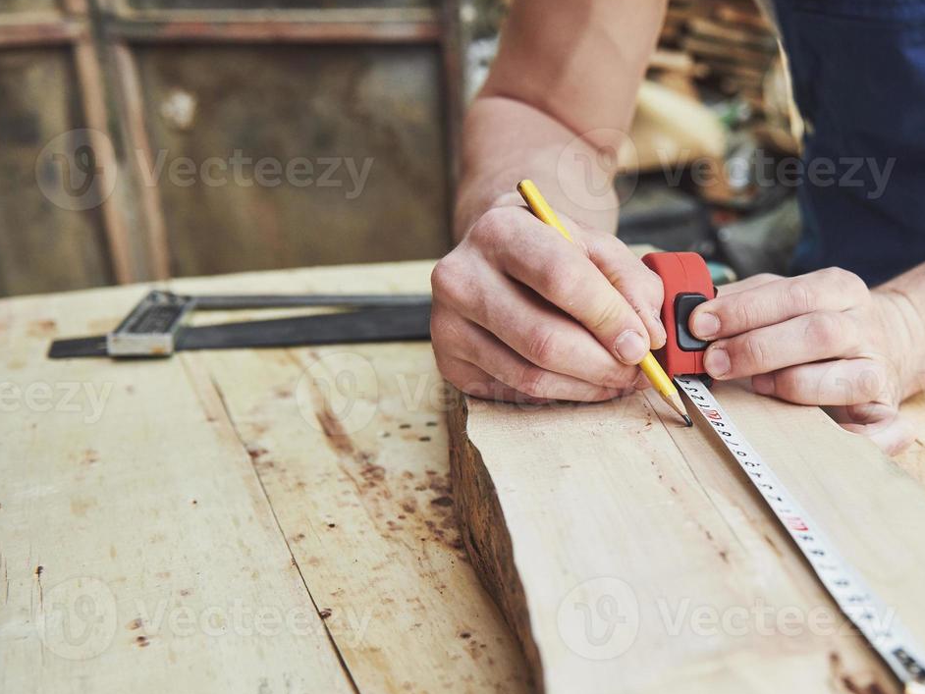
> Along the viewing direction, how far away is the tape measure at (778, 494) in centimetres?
Depth: 64.6 centimetres.
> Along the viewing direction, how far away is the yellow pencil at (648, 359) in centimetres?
Depth: 73.0 centimetres.
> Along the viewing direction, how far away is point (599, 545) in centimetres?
Depth: 61.5 centimetres.
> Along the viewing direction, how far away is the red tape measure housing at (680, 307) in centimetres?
Depth: 74.6 centimetres.
